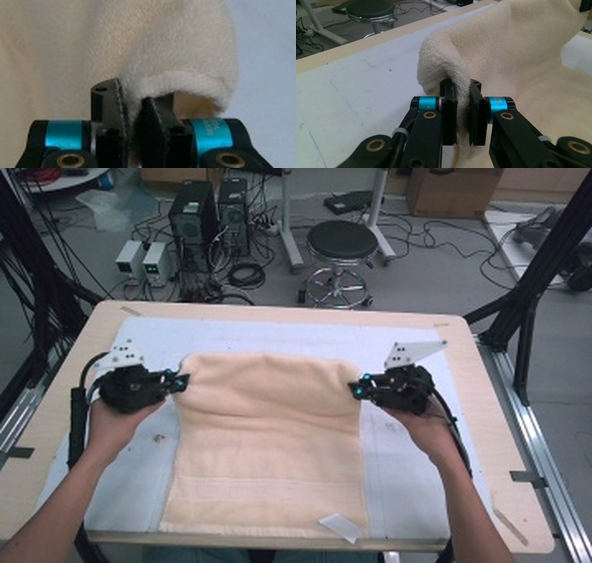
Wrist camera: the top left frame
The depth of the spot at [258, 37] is 33cm.
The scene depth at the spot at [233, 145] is 8cm.
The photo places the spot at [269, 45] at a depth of 33cm.
